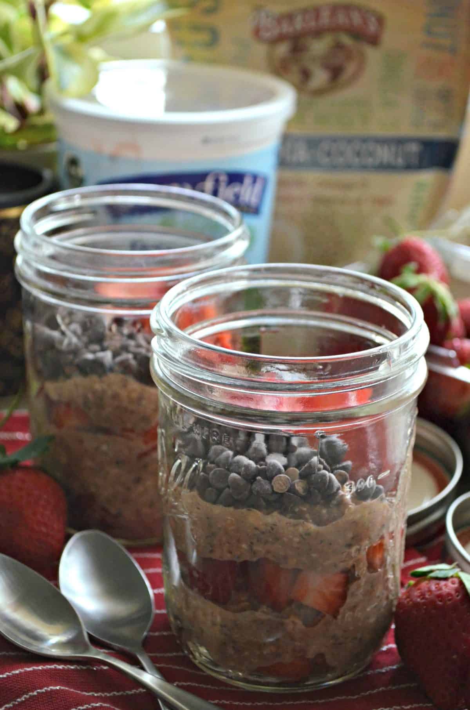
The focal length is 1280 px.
- Estimate how far the metal spoon at pixel (109, 593) lies from the plastic tub lid at pixel (182, 94) in the physical scene.
- Approx. 27.1 centimetres
- Given 20 centimetres, is the plastic tub lid at pixel (182, 94) nearer the camera than that?
- No
- Now find how far the strawberry with green stem at pixel (433, 304) is from the mason jar lid at pixel (432, 480).
- Approx. 7.6 centimetres
- From where this photo was taken, how far away is the metal spoon at pixel (109, 593)?
- Approx. 44.3 centimetres
- In this image, is the glass mason jar at pixel (285, 466) over 90 centimetres away from the camera?
- No
- What distance is the yogurt container from the camera at?
- Approx. 53.9 centimetres
- What is the distance between the camera and the mason jar lid at pixel (432, 480)?
- Approx. 50.6 centimetres
